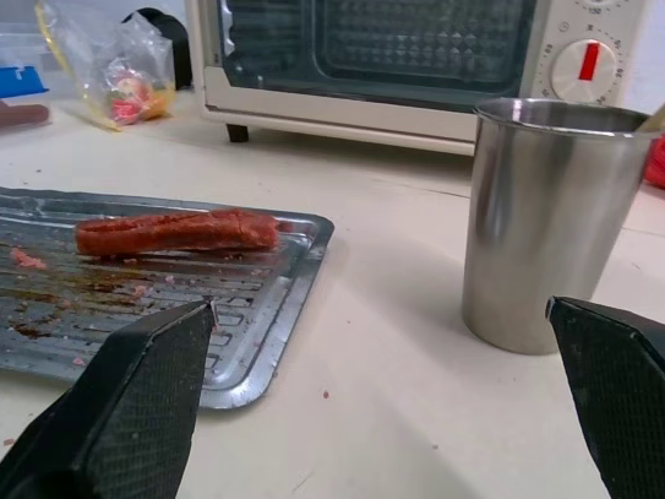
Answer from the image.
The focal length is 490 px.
- Measured horizontally, which side edge of the photo is a shorter distance from the tray at (x=43, y=321): right or left?
= left
- Which way, right or left, should you tell someone standing in front of the camera and facing it to turn so the tray at (x=43, y=321) is straight ahead?
= right
